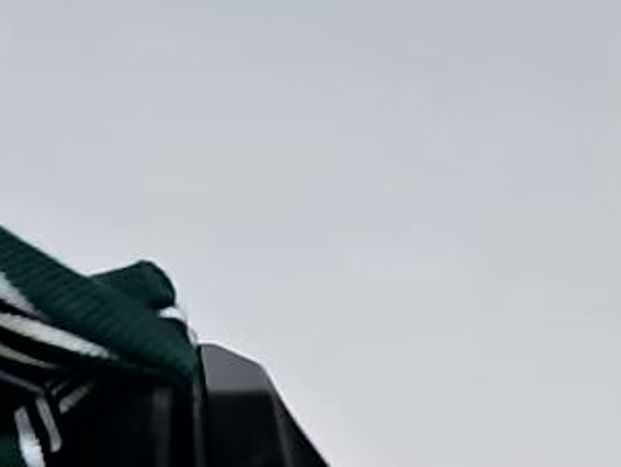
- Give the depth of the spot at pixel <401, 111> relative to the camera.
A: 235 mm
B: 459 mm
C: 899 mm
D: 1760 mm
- B
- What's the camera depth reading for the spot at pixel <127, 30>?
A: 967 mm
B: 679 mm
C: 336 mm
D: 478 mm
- D
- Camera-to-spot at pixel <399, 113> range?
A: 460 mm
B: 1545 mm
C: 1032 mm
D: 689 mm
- A
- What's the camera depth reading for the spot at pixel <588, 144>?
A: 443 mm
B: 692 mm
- A
